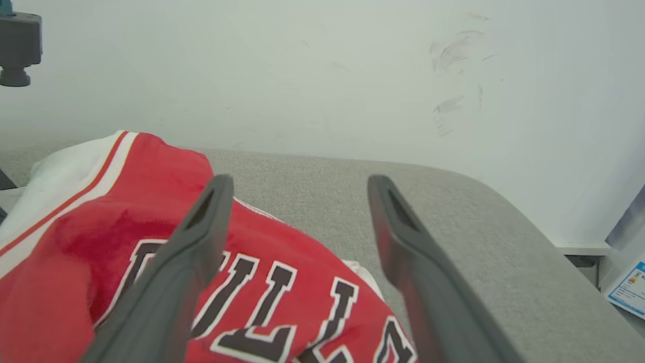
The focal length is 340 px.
Tell me if the spot at (373, 324) is farther away than the spot at (203, 169). Write 1 for yes and 0 for no.
Answer:
0
Depth to the spot at (287, 199), please. Use meters. A rough figure will do.
Answer:
0.31 meters from the camera.
Distance between the spot at (287, 199) and the spot at (203, 169) please
Use meters. A rough figure will do.
Answer:
Somewhere around 0.09 meters.
Out of the spot at (369, 357) and the spot at (439, 207), which is closer in?
Answer:
The spot at (369, 357).
